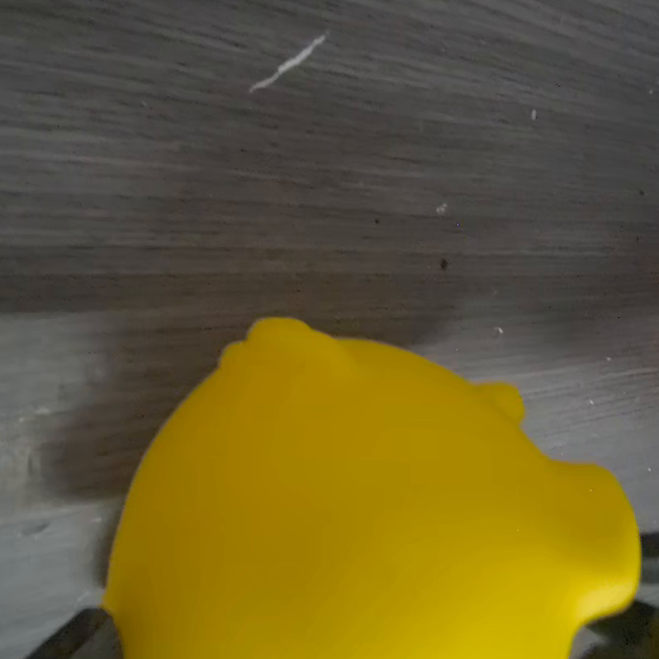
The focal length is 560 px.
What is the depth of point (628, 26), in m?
0.18
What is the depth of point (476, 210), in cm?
18.0
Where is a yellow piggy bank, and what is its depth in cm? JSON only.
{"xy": [367, 566], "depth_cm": 8.1}
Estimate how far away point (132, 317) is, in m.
0.14
